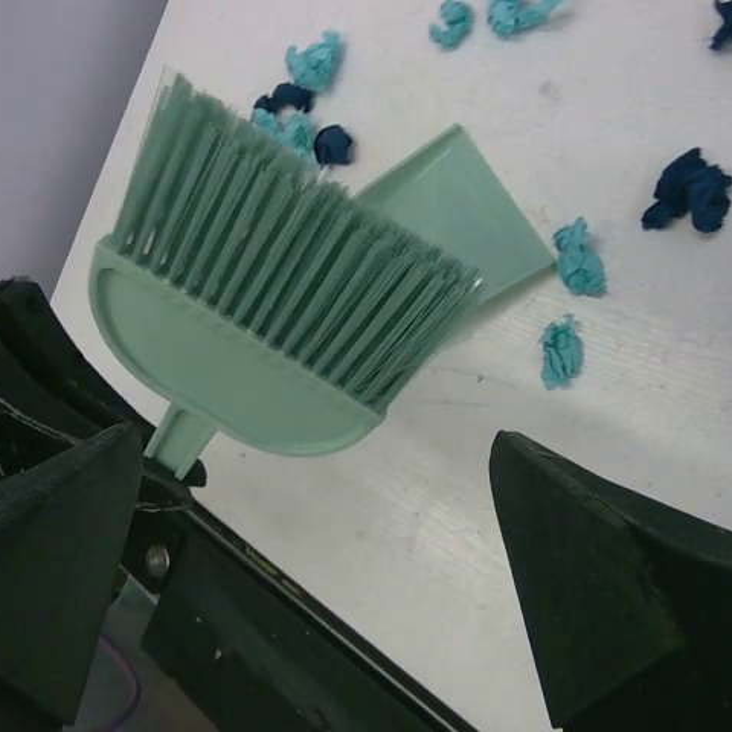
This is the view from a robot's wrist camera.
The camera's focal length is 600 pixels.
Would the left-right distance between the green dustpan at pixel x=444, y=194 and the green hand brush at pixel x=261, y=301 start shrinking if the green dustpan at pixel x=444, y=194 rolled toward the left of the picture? yes
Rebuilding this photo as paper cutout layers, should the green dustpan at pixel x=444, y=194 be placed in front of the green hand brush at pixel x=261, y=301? no
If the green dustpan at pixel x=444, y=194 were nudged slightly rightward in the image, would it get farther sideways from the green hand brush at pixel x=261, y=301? yes
